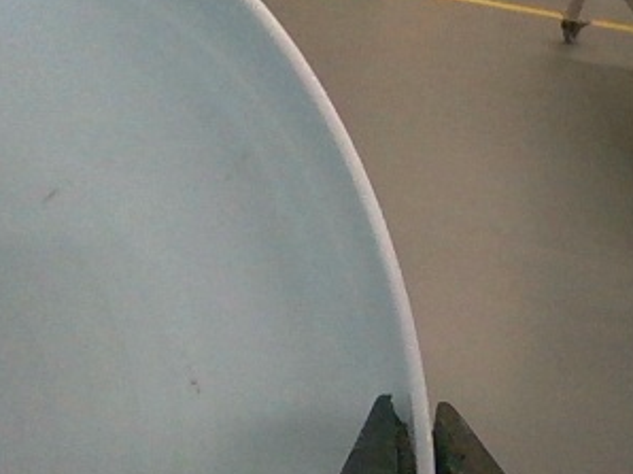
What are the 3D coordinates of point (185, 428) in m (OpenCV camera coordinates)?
(-0.018, 0.027, 0.119)

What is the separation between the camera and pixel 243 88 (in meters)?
0.113

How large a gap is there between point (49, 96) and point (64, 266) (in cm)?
2.7

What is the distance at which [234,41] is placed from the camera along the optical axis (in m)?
0.111

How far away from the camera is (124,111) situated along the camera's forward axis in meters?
0.127

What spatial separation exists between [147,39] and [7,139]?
30 mm

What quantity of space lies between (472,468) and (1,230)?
8.7 centimetres

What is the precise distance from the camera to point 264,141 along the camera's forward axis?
0.371 ft

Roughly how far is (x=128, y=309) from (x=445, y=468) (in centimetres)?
5.9

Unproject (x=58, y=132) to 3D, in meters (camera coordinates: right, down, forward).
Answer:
(-0.040, -0.016, 0.132)

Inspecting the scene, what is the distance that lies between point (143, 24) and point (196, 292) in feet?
0.130

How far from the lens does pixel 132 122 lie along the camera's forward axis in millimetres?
127

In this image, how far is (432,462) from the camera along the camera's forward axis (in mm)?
85

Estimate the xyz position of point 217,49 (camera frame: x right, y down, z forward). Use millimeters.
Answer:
(-13, -25, 115)

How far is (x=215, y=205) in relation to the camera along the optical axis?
120 millimetres

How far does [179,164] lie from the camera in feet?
0.405

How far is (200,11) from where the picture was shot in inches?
4.55
